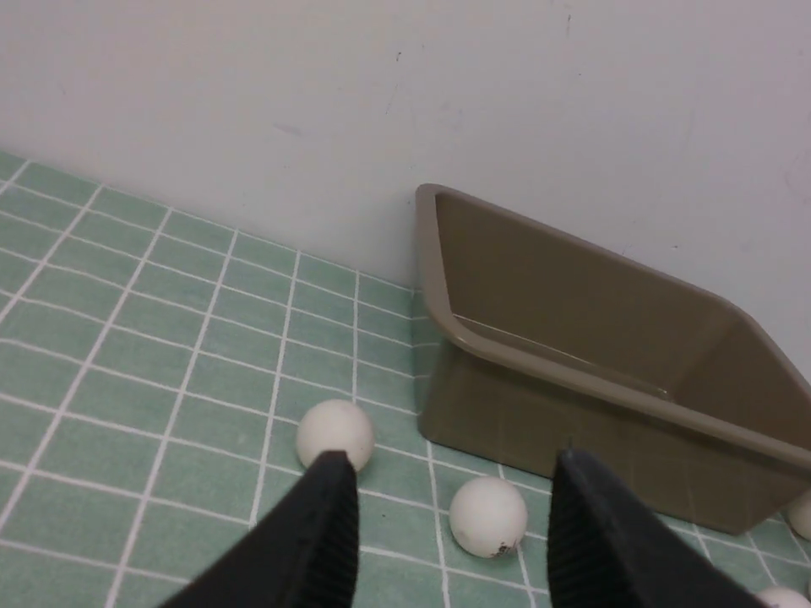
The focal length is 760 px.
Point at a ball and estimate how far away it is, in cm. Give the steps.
Location: (490, 516)
Edges: (475, 478), (500, 554)
Size in pixels = √((500 - 475)² + (554 - 478)²) = 80 px
Real size ≈ 3.9 cm
Depth = focal length · real size / size in pixels = 760 · 3.9 / 80 = 37.0 cm
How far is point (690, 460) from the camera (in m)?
0.45
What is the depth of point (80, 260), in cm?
46.5
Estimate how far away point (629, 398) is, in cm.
41.5
